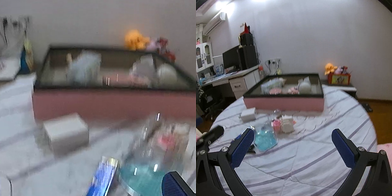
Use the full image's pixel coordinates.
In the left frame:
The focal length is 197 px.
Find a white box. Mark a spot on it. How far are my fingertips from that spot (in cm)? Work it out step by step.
Where the fingertips would meet: pixel (78, 168), depth ≈ 13.1 cm
White box: pixel (66, 132), depth ≈ 22.8 cm
Forward = object depth - fingertip depth = 22.8 - 13.1 = 9.7 cm
Right of the fingertips ≈ -1.5 cm
Down from the fingertips ≈ -1.7 cm
Distance = √(forward² + right² + down²) = √(9.7² + (-1.5)² + (-1.7)²) = 10.0 cm
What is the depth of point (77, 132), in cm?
23.0
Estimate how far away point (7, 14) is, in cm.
121.2
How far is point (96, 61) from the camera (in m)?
0.339
